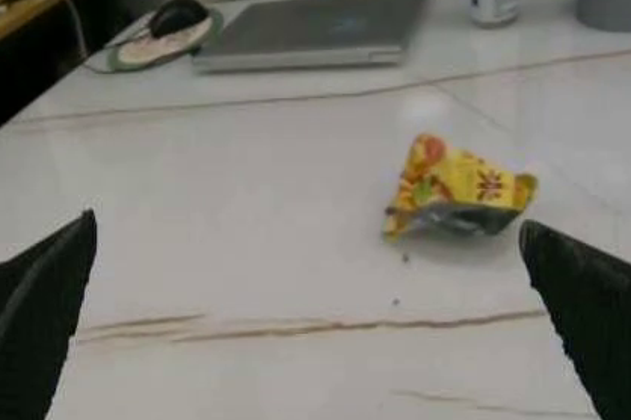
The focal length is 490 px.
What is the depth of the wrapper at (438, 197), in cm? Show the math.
Physical size ~ 8.8 cm
Opposite edges: (399, 182), (507, 225)
Apparent size = sqrt((507 - 399)**2 + (225 - 182)**2) = 116 px
Distance = focal length * physical size / apparent size = 490 * 8.8 / 116 = 37.2 cm
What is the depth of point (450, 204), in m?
0.36
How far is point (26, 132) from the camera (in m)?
0.75
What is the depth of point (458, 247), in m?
0.36
